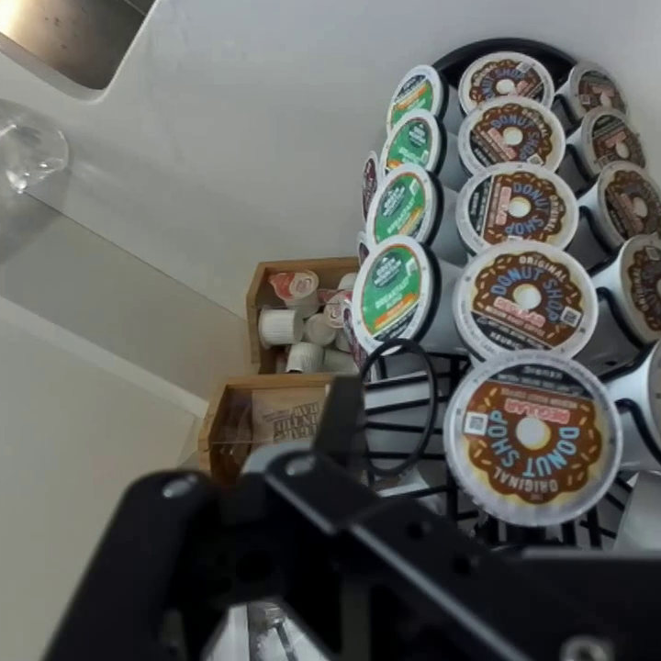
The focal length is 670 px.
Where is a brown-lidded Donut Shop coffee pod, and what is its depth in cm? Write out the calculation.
Location: (511, 129)
Edges: (458, 136), (562, 132)
Size in pixels = √((562 - 458)² + (136 - 132)²) = 104 px
True size ≈ 5.0 cm
Depth = focal length · true size / size in pixels = 670 · 5.0 / 104 = 32.2 cm
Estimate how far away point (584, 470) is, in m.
0.190
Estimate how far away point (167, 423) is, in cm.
53.6
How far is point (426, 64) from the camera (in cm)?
44.8
